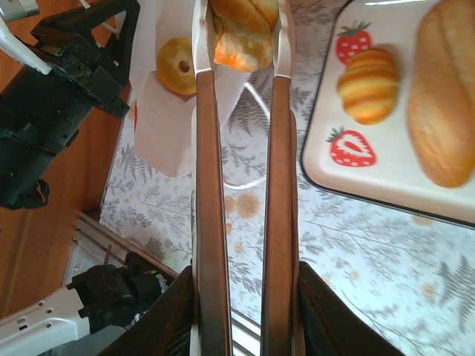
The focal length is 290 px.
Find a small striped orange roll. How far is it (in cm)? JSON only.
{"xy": [369, 85], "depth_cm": 32.3}
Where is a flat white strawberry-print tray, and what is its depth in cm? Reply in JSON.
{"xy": [386, 182], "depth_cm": 34.3}
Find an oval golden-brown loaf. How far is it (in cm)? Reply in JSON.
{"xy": [446, 96], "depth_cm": 27.5}
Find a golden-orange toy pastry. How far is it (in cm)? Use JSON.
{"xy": [239, 33], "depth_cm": 14.8}
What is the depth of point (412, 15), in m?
0.344
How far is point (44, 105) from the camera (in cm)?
22.2
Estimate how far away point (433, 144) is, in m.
0.281
